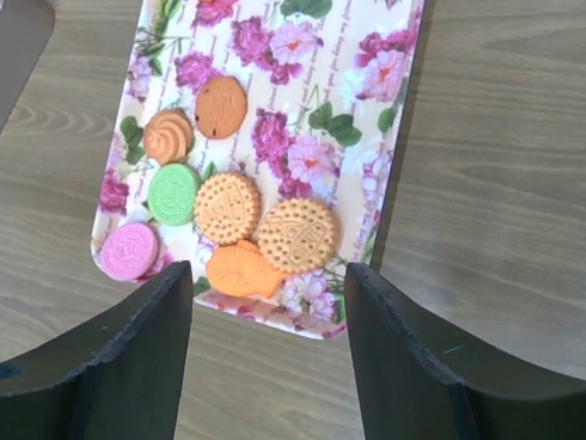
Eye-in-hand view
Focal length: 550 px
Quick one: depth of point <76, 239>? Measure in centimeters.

around 43.4 cm

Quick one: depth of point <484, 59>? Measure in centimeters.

around 31.1 cm

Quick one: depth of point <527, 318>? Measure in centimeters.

around 28.9 cm

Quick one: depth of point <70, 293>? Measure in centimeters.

around 43.0 cm

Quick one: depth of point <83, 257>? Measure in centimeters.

around 42.9 cm

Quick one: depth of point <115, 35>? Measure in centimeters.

around 43.7 cm

